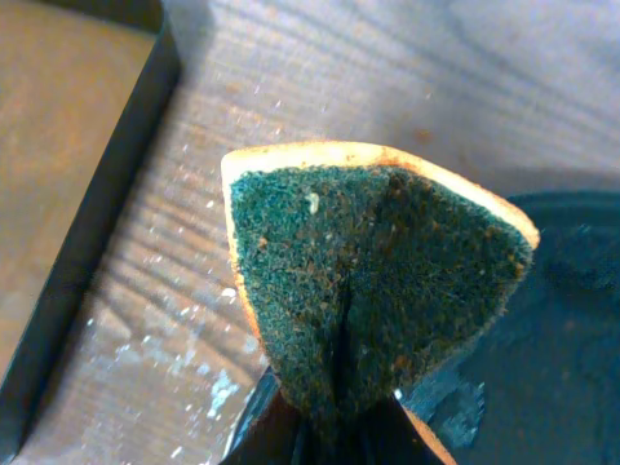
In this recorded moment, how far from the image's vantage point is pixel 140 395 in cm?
22.0

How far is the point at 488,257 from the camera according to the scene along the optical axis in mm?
65

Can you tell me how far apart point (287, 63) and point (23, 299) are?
0.196 meters

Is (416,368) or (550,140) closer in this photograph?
(416,368)

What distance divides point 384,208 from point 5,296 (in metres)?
0.241

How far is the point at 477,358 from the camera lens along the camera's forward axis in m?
0.208

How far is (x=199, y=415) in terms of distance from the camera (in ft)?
0.709

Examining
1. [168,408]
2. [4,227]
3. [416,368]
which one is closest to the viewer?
[416,368]

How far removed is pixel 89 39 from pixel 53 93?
0.130 feet

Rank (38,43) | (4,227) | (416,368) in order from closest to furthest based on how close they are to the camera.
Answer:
(416,368)
(4,227)
(38,43)

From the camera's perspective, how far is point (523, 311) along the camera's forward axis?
8.30 inches

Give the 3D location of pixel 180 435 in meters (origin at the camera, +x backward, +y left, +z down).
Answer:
(-0.214, 0.065, 0.103)

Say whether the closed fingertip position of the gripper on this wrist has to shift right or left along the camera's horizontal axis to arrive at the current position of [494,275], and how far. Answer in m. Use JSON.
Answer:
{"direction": "right", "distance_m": 0.025}

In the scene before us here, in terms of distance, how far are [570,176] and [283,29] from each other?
0.623 feet

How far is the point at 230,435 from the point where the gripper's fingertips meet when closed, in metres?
0.144

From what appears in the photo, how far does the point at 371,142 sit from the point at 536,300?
0.403 feet

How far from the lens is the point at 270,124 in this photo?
245mm

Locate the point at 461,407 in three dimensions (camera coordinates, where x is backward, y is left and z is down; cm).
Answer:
(-20.4, -7.6, 8.7)

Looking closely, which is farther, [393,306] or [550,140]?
[550,140]

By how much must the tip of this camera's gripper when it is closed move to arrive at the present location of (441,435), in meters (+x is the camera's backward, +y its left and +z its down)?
(-0.107, -0.060, 0.066)

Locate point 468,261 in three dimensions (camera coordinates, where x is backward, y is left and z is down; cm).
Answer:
(-6.6, -2.5, 0.5)

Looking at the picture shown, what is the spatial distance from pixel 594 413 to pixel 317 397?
200 millimetres

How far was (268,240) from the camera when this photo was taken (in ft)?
0.226

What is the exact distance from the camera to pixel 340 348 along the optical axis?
0.075m

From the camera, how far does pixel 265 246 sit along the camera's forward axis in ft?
0.227

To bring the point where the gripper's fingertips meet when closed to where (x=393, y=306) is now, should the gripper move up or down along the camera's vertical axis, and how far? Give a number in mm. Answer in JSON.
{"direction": "up", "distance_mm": 21}
